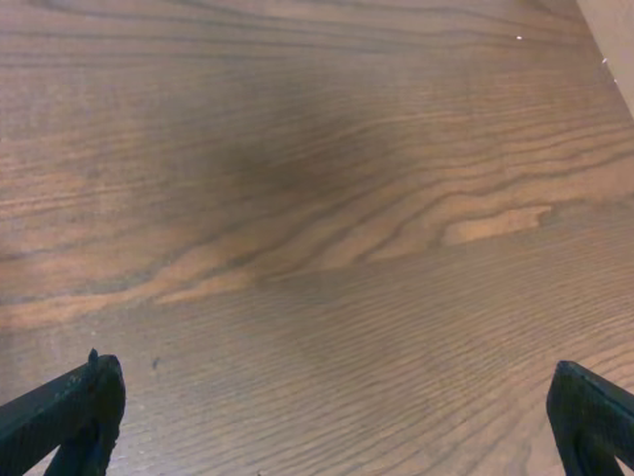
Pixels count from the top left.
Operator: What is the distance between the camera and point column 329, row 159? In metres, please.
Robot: 0.352m.
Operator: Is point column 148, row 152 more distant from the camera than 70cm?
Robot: Nope.
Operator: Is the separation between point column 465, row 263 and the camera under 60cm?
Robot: Yep.
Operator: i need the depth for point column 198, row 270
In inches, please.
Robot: 11.9in.
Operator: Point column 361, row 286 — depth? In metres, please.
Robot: 0.323m.
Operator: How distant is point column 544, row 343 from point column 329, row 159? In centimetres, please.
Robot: 23.1cm.
